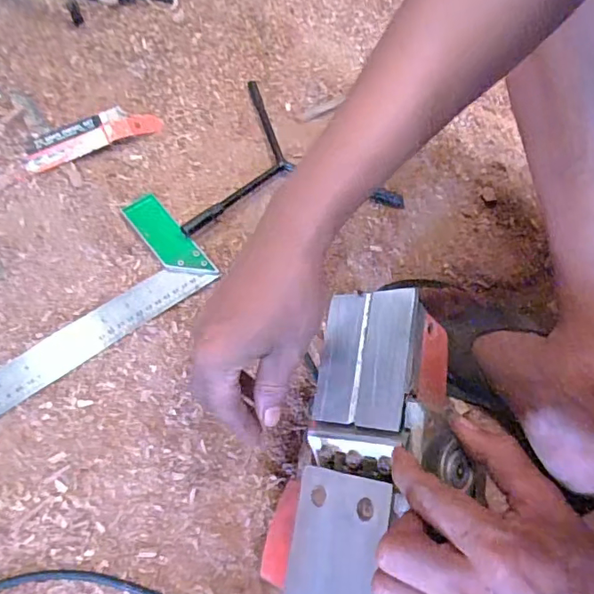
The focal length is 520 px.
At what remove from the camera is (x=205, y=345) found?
0.307 metres

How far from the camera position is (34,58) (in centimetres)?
69.8

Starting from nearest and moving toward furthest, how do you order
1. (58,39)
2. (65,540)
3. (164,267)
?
(65,540)
(164,267)
(58,39)

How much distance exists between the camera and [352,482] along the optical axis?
330 mm

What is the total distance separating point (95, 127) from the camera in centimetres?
61.4

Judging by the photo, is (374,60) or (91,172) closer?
(374,60)

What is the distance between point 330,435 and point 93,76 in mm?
582

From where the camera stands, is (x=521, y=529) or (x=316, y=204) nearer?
(x=521, y=529)

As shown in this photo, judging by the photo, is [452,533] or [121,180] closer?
[452,533]

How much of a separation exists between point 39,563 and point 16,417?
4.93 inches

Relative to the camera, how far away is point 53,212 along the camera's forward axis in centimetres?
57.2

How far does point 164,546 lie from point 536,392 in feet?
1.049

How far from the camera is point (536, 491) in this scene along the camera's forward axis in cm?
27.5

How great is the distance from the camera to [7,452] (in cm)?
44.4

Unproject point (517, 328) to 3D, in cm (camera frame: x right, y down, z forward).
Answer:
(19.3, 2.8, 45.2)

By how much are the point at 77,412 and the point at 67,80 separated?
1.489 ft

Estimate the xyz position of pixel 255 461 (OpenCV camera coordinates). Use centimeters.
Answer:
(-3.6, 14.3, 45.1)

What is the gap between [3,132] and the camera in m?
0.613

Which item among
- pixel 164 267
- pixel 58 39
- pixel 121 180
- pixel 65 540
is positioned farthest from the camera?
pixel 58 39

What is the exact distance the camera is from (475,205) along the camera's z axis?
61.5 centimetres

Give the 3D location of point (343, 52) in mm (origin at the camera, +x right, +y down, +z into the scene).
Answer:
(68, -356, 753)

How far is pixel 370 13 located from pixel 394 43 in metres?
0.572

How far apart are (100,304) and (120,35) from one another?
1.403ft
